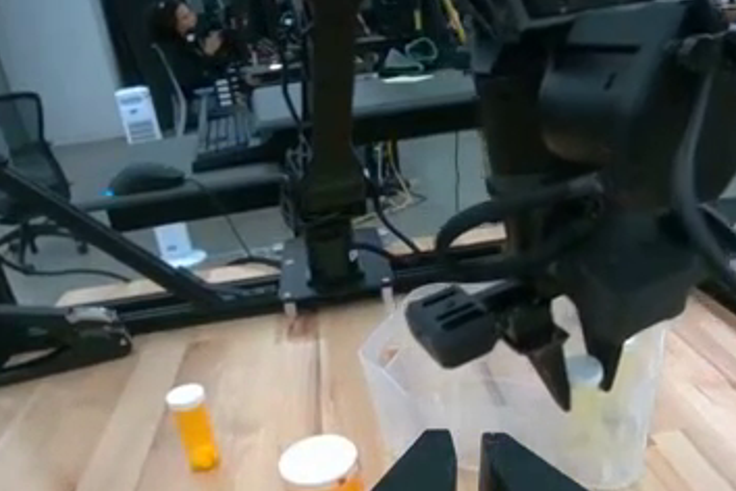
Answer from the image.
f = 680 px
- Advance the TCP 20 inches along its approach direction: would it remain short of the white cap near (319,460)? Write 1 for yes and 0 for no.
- 0
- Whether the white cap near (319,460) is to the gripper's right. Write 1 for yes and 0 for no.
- 0
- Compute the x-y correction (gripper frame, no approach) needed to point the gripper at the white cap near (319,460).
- 2.4 inches left / 5.5 inches down
